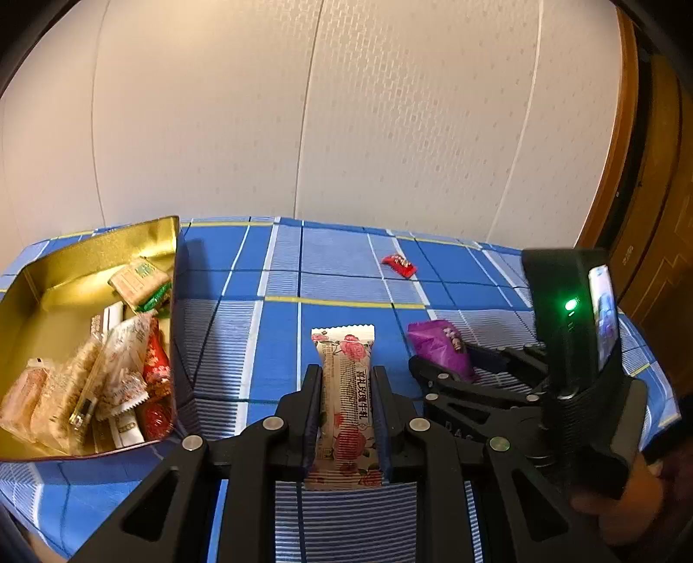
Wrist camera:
[INFO] d(the rose-patterned snack bar near (344,403), the point at (394,84)) (m): 0.42
[INFO] d(the point at (376,221), the green light near (571,304)) (m): 0.40
[INFO] d(the point at (246,131), the point at (277,337)) (m): 0.31
[INFO] d(the point at (273,169), the point at (553,260)) (m): 0.39
[INFO] nearer of the point at (376,221) and the rose-patterned snack bar near (344,403): rose-patterned snack bar near (344,403)
[INFO] the green light near (571,304) z distance from camera (m): 0.07
